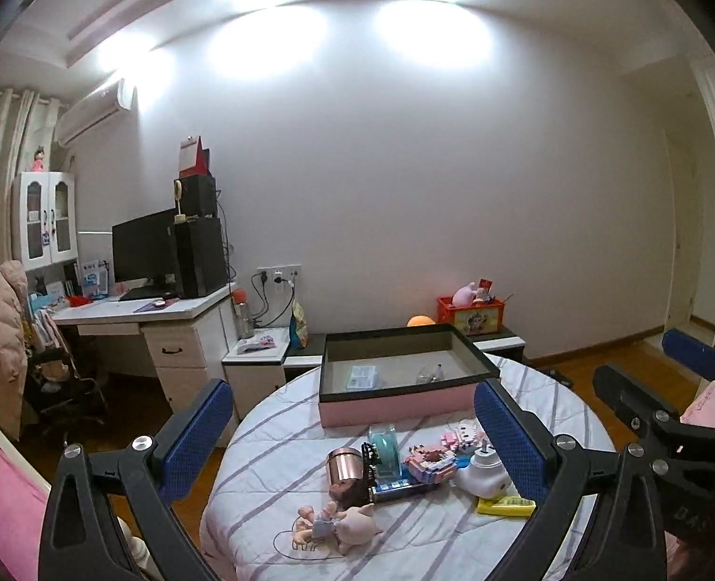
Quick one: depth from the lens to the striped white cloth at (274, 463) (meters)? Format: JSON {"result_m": 0.310}
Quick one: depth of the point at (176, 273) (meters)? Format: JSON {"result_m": 1.151}
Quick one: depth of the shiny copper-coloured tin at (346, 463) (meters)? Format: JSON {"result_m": 0.273}
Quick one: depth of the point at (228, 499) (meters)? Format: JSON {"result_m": 0.244}
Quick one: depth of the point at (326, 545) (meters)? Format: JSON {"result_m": 0.195}
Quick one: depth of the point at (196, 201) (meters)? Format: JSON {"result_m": 1.149}
